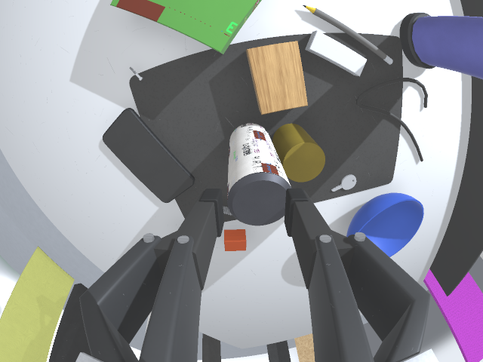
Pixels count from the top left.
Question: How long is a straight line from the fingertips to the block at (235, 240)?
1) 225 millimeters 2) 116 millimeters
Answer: 1

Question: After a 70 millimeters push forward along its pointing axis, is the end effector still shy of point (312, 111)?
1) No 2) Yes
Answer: 2

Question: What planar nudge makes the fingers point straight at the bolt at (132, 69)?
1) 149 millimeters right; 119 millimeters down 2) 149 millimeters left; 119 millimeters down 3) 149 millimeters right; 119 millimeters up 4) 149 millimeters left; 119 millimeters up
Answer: 4

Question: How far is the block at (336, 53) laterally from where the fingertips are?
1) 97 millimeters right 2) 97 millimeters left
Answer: 1

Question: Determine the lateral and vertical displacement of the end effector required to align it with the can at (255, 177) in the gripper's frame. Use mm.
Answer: 1 millimeter right; 10 millimeters up

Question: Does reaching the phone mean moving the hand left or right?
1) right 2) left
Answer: 2

